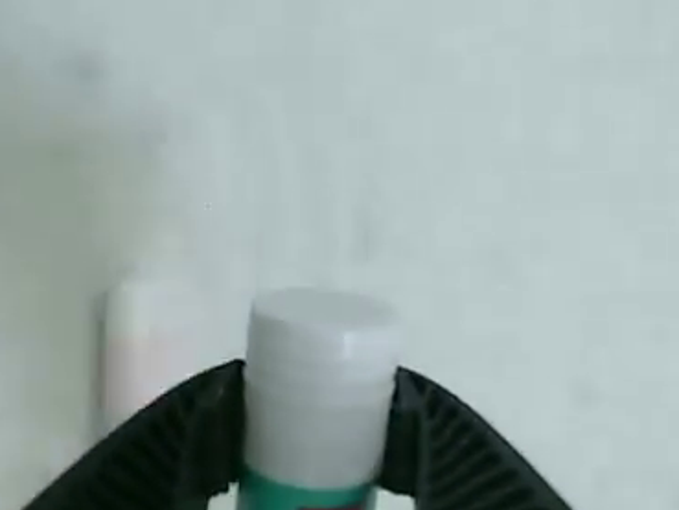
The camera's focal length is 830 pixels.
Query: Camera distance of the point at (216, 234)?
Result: 0.193 metres
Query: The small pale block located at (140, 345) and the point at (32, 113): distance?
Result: 0.058 metres
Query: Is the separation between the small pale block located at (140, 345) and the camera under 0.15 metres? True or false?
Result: false
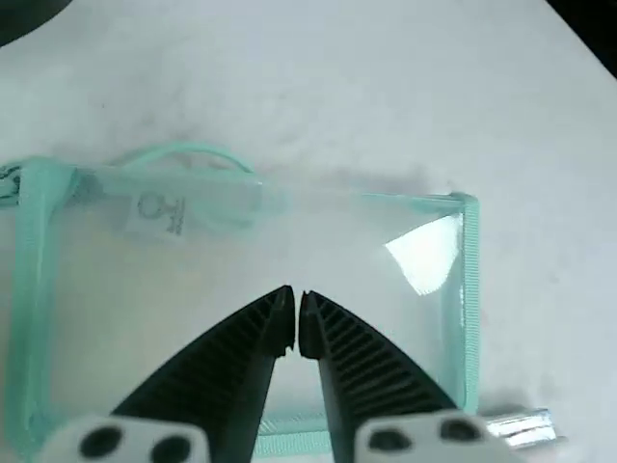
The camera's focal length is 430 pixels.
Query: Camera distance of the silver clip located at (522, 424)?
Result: 0.234 metres
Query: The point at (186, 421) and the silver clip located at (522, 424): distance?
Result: 0.215 metres
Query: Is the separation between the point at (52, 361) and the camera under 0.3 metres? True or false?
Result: true
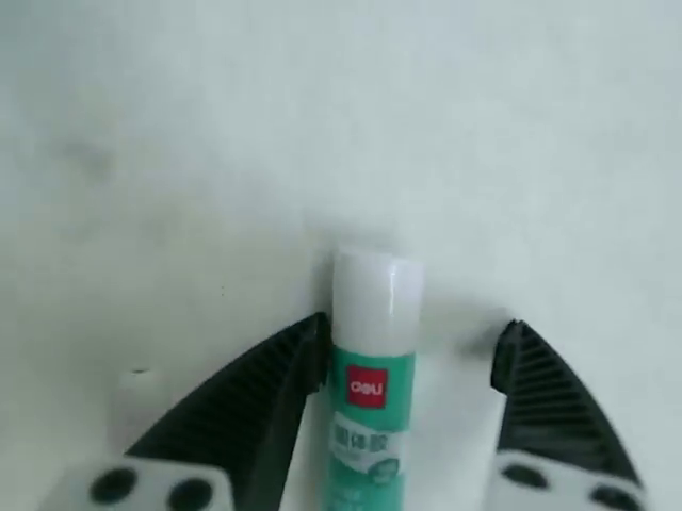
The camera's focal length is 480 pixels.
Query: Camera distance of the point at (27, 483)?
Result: 0.122 metres
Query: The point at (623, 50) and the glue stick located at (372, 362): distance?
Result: 0.087 metres
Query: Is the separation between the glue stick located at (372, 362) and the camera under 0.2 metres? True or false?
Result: true
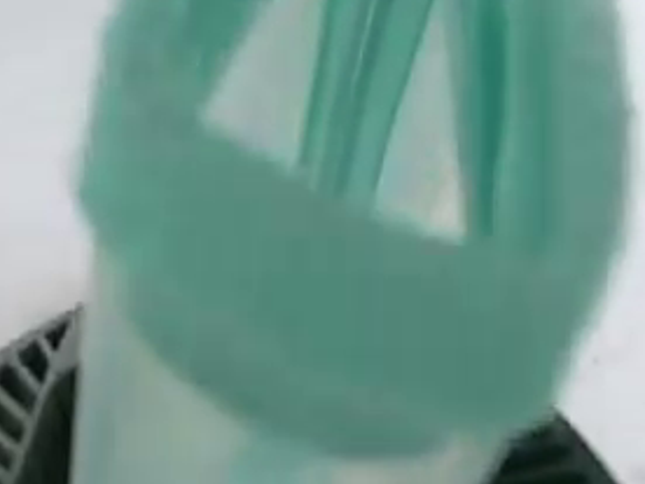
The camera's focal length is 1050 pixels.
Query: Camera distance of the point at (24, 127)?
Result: 0.366 metres
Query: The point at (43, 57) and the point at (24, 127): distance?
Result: 0.042 metres
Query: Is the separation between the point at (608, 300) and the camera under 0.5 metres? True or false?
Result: true
